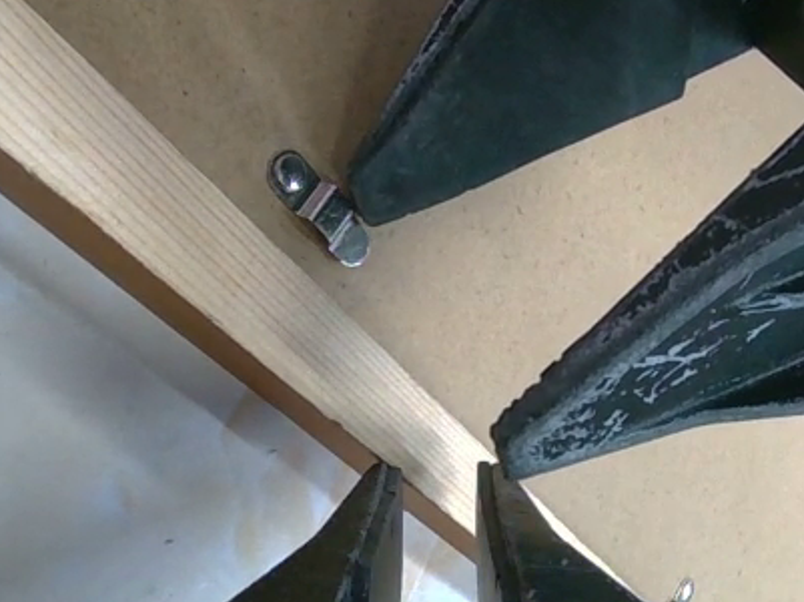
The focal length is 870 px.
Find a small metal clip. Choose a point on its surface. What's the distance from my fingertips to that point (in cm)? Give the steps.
Where the fingertips would meet: pixel (437, 484), depth ≈ 14.9 cm
Small metal clip: pixel (313, 199), depth ≈ 13.8 cm
Ahead = object depth − fingertip depth = 13.8 − 14.9 = -1.1 cm
Right of the fingertips ≈ -2.0 cm
Down from the fingertips ≈ -4.7 cm
Total distance = √(ahead² + right² + down²) = √((-1.1)² + (-2.0)² + (-4.7)²) = 5.2 cm
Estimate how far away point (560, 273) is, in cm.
18.7
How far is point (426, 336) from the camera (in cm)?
16.3
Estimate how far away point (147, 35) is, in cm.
11.8
